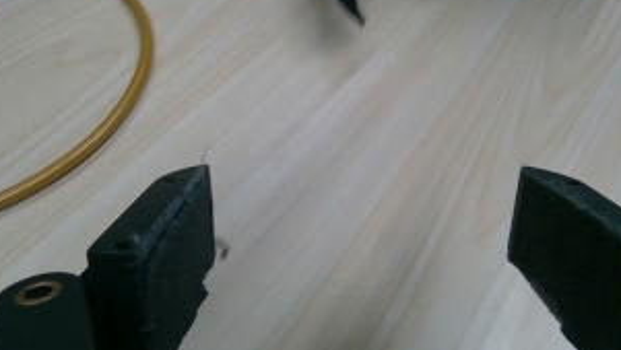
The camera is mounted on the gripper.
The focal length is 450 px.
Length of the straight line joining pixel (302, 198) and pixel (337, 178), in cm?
Approximately 1.6 centimetres.
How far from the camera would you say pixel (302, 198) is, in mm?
Approximately 162 millimetres.
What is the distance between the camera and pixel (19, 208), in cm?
Approximately 15.3 centimetres.
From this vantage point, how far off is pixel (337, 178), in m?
Approximately 0.169 metres.
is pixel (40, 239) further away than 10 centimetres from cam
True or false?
True.
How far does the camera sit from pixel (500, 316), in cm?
Approximately 14.4 centimetres.
